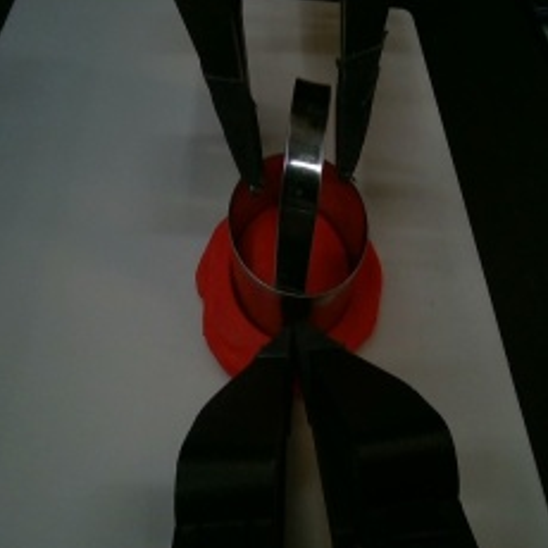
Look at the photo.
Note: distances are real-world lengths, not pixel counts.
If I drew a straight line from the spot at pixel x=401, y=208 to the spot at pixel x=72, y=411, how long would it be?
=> Approximately 17.0 centimetres.
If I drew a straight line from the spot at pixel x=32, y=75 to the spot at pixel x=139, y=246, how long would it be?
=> Approximately 12.0 centimetres.
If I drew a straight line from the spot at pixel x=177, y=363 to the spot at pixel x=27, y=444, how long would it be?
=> Approximately 5.9 centimetres.
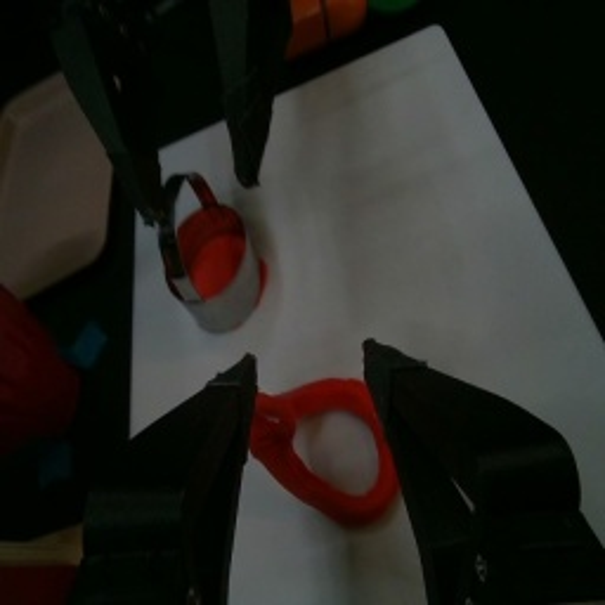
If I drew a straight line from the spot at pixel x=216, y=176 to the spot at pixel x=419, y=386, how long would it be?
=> Approximately 24.8 centimetres.
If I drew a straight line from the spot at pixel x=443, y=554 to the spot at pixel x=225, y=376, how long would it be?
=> Approximately 7.4 centimetres.
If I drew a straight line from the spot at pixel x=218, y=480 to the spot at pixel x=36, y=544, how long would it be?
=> Approximately 17.3 centimetres.
